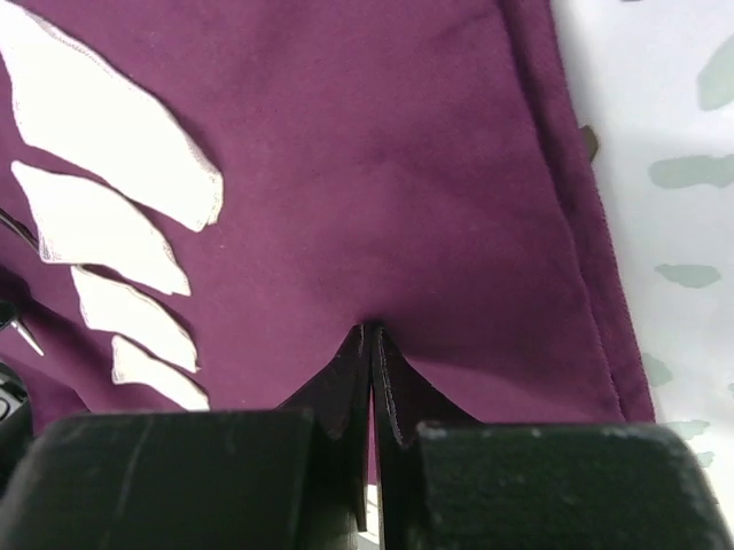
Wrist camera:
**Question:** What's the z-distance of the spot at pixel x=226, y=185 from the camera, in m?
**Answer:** Around 0.133 meters.

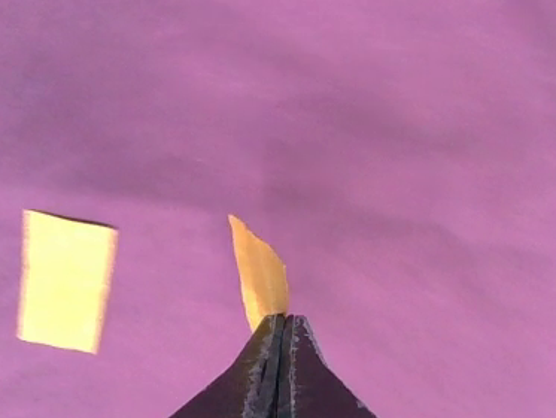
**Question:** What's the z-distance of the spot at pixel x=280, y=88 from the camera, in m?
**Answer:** Around 0.157 meters.

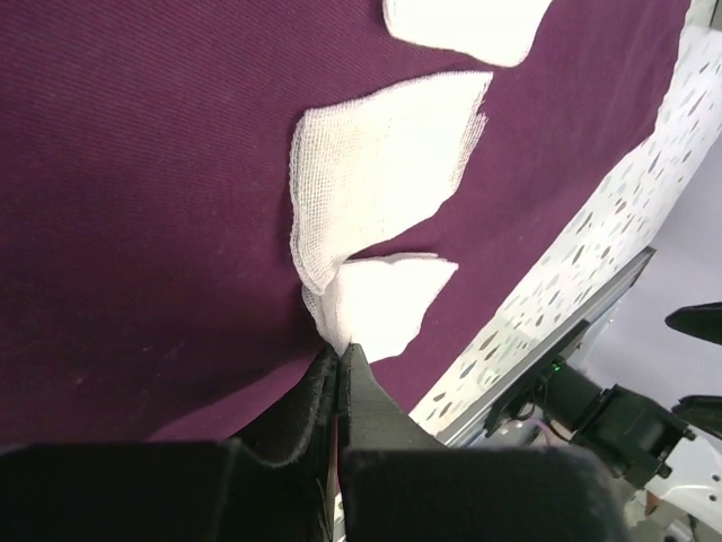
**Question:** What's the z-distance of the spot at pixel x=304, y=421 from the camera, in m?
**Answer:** Around 0.083 meters.

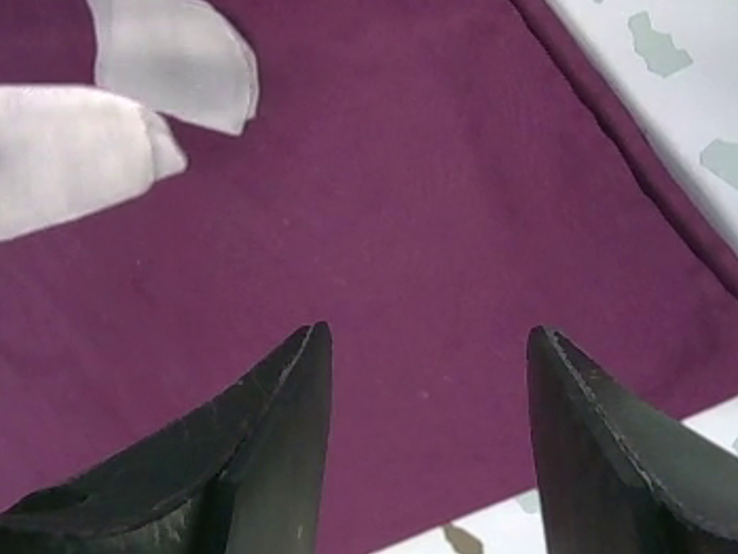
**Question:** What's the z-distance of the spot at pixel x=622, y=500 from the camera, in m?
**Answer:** Around 0.077 meters.

